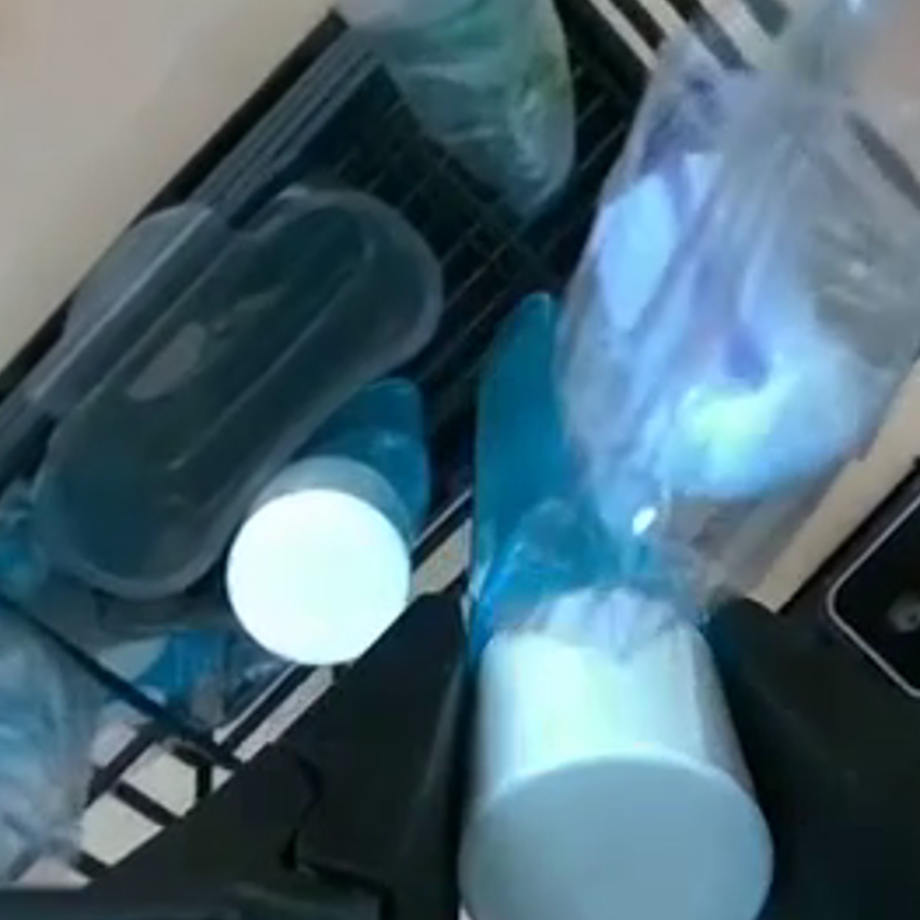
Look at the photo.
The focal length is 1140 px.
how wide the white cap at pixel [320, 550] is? It's about 2.1 centimeters across.
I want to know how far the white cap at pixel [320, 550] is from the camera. About 13.4 centimeters.
